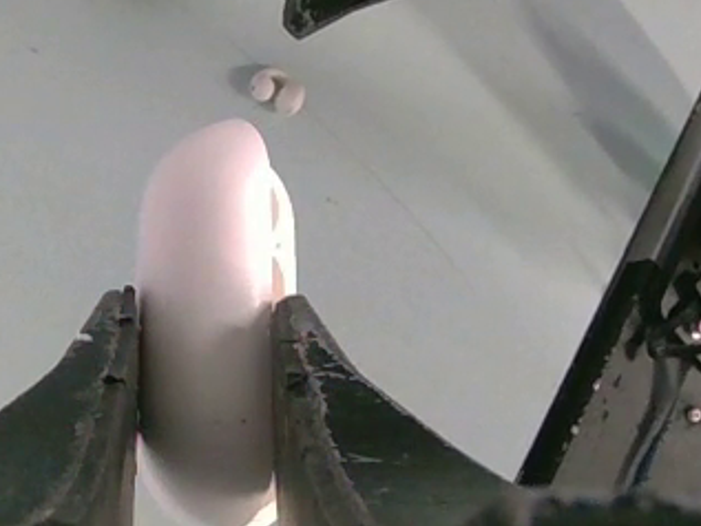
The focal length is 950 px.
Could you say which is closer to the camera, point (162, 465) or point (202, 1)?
point (162, 465)

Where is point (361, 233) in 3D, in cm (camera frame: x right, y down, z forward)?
(0.4, -1.6, 50.4)

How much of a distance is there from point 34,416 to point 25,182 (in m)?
0.328

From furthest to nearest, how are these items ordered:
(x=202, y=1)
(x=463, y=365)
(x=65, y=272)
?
1. (x=463, y=365)
2. (x=202, y=1)
3. (x=65, y=272)

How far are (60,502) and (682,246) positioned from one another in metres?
0.615

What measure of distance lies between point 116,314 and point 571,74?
53.2 centimetres

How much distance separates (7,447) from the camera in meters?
0.085

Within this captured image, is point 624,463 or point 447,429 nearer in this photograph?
point 447,429

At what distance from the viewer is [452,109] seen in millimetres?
553

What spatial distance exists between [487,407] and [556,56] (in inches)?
8.93

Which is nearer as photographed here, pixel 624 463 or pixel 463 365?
pixel 463 365

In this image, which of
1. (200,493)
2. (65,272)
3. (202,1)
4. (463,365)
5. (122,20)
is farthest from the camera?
(463,365)

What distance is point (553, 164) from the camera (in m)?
0.599

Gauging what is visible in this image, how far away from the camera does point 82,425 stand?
9.1 centimetres

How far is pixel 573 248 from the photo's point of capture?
0.601 metres

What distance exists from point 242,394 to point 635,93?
58.0 cm

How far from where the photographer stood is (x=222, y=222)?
5.26 inches

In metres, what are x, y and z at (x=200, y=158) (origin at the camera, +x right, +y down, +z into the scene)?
(-0.023, -0.016, 0.139)

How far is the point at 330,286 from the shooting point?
1.601 feet

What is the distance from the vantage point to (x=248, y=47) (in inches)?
18.63

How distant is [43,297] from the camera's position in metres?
0.397

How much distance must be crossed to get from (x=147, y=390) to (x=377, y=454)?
0.028 metres

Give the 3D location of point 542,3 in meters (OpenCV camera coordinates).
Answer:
(0.119, -0.164, 0.610)
